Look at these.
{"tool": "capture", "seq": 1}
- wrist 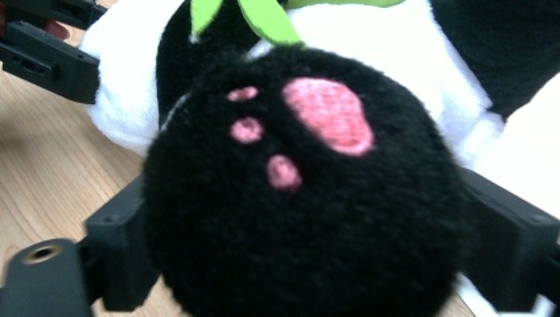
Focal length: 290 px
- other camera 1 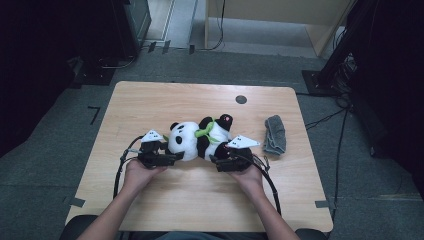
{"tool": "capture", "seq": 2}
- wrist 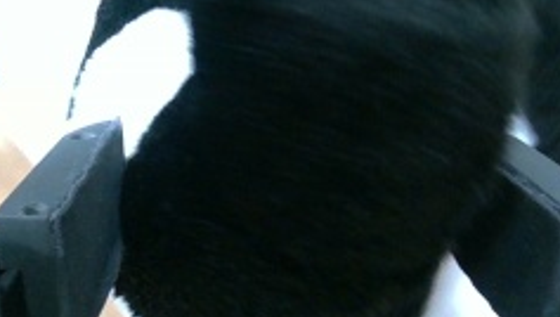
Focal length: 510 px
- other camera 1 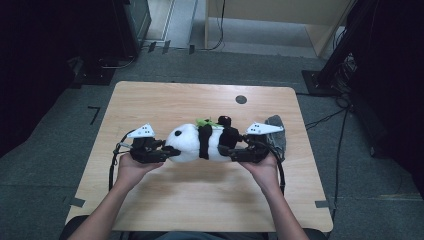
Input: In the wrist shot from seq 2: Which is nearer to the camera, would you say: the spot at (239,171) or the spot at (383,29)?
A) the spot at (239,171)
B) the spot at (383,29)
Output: B)
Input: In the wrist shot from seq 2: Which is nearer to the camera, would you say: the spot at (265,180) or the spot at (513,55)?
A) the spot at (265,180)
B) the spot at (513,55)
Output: B)
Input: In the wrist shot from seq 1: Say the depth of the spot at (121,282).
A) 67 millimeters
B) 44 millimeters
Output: A)
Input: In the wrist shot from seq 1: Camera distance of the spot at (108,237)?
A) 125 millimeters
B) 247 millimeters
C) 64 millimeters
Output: C)
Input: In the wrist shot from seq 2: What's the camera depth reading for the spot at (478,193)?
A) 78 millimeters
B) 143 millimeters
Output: A)
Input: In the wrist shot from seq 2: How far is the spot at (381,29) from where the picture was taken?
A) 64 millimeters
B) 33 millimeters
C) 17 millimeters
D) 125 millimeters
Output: A)
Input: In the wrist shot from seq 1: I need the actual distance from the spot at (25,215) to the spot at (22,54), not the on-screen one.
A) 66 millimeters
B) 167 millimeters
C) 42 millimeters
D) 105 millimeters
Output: D)
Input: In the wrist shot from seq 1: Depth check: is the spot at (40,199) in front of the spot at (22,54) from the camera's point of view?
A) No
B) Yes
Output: A)
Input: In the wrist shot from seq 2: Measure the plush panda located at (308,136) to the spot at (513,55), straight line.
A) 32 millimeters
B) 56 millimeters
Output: A)
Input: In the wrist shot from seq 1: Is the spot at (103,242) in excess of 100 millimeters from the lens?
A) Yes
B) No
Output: B)
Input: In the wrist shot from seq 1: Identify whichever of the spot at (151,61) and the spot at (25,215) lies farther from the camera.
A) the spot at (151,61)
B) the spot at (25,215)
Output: B)
